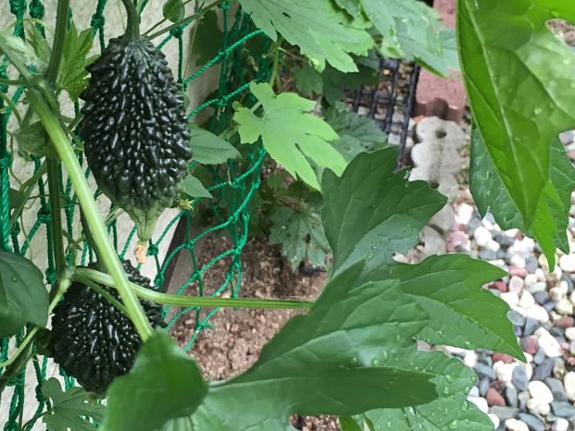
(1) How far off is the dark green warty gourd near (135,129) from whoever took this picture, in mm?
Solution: 491 millimetres
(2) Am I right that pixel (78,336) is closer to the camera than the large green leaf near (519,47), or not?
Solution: no
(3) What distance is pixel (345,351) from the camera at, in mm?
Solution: 426 millimetres
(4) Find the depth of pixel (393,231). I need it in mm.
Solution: 585 millimetres
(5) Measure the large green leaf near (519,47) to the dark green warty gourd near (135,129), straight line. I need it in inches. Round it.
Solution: 6 inches
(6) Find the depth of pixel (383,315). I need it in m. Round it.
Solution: 0.43 metres
